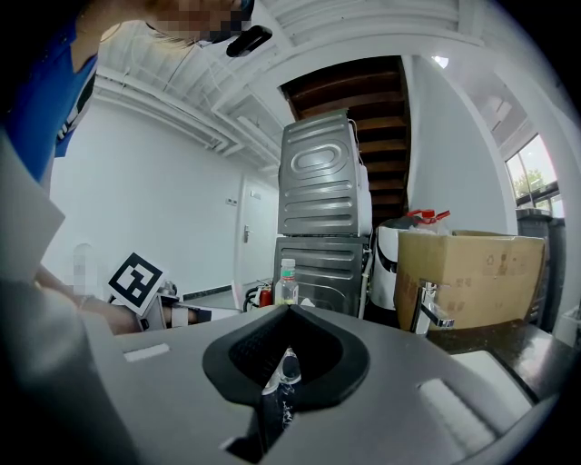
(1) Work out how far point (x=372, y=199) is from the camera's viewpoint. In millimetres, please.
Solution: 1908 mm.
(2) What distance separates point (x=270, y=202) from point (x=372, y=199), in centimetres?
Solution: 204.1 cm.
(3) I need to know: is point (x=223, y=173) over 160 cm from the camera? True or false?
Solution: True.
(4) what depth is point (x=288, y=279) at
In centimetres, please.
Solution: 39.0 cm.
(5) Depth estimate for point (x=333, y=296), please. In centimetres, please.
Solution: 66.0 cm.
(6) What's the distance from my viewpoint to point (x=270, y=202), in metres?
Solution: 3.002 m.
